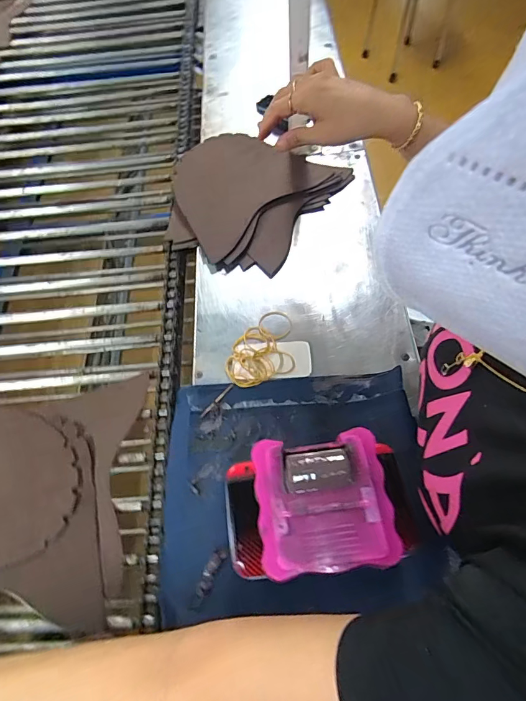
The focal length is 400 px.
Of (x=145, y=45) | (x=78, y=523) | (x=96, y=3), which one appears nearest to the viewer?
(x=78, y=523)

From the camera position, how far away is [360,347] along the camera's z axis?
1.741ft

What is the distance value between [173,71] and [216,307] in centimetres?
66.7

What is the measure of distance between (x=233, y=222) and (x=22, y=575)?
537 mm

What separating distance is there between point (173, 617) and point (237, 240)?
49.2 centimetres

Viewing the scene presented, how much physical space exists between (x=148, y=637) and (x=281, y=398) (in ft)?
0.905

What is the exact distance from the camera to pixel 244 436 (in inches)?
18.82

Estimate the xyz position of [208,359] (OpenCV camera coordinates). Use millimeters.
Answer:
(-74, 12, 540)

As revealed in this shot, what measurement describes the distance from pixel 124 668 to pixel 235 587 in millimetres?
124

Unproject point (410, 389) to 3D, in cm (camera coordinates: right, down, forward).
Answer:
(18.4, 4.9, 49.7)

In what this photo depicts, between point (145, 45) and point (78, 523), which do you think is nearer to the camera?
point (78, 523)

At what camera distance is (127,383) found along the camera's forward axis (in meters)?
0.550

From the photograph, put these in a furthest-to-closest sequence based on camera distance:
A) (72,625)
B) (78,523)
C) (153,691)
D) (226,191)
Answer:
(226,191)
(78,523)
(72,625)
(153,691)

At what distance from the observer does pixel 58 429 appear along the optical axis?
0.515 m

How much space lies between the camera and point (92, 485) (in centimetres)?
48.5

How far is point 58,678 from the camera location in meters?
0.295

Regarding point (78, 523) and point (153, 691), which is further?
point (78, 523)

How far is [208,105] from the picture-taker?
80.4cm

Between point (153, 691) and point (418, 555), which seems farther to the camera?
point (418, 555)

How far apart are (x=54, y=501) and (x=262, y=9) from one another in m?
1.155

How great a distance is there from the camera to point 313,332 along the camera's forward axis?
54.3 centimetres

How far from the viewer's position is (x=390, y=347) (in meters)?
0.527

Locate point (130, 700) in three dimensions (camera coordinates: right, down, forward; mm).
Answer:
(-88, 232, 263)
